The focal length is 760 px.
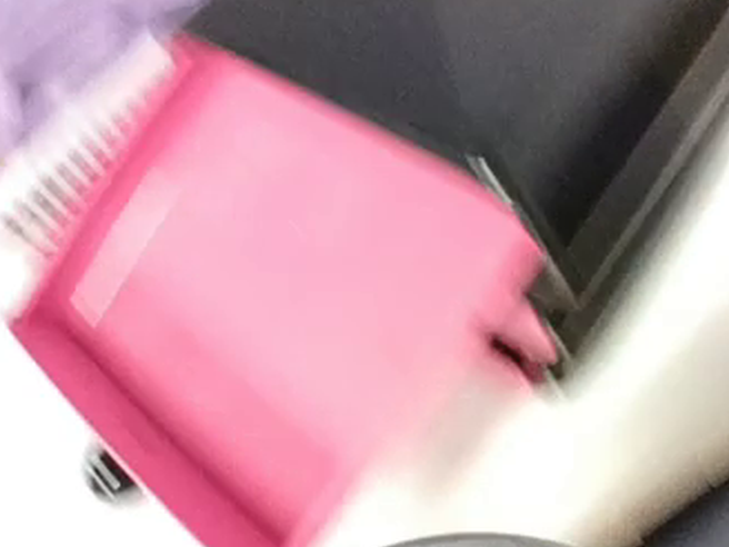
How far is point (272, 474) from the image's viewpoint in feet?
0.875

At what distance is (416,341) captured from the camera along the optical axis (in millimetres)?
257

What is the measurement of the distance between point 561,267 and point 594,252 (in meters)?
0.020

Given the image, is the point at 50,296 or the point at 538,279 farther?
the point at 50,296

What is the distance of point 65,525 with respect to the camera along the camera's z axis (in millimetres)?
395

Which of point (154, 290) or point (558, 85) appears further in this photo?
point (154, 290)

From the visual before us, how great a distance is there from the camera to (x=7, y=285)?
483 millimetres

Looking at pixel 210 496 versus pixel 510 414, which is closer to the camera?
pixel 210 496

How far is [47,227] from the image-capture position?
0.432 meters

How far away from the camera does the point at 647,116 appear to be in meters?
0.236

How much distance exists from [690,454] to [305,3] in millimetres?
264

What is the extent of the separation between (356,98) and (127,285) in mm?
139

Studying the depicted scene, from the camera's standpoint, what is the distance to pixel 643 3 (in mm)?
232

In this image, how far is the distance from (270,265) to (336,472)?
8.2 cm

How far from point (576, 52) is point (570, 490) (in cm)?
21.0

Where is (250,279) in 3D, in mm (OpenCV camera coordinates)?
(-44, 2, 292)

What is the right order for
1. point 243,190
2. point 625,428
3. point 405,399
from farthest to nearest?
point 625,428
point 243,190
point 405,399

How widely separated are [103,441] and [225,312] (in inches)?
2.72

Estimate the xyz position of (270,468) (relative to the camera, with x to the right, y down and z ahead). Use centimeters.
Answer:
(-3.5, 6.9, 26.8)

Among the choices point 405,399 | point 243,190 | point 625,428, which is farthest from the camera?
point 625,428

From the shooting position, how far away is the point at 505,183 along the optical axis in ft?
0.709

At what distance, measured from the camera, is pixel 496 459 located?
1.173 feet

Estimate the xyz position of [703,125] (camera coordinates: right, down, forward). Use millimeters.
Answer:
(140, -63, 294)
